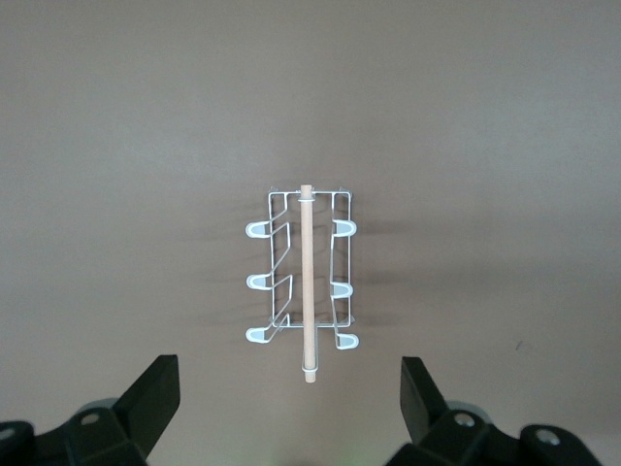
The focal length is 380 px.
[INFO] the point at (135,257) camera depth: 64.1 centimeters
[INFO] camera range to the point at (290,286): 64.2 centimeters
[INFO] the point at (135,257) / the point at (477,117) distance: 61.2 centimeters
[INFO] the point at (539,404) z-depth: 66.6 centimeters
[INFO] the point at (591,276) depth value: 63.1 centimeters
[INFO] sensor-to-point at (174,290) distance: 64.8 centimeters
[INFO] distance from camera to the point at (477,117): 59.7 centimeters
